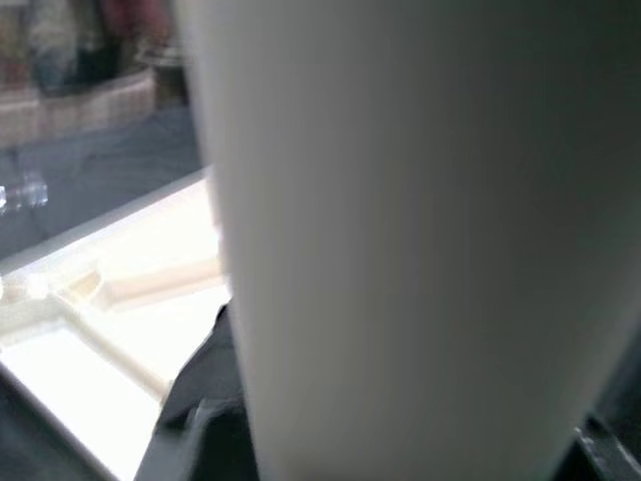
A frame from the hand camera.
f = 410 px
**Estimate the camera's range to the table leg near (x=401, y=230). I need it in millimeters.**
Estimated at 45 millimeters.

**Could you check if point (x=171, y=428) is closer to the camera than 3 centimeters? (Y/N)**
N

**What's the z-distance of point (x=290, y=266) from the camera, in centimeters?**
Close to 5.1 centimeters.

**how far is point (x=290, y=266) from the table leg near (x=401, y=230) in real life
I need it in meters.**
Just about 0.014 meters.

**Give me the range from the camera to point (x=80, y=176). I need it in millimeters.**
Somewhere near 500 millimeters.

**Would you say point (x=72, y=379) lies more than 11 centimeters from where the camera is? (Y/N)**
Y

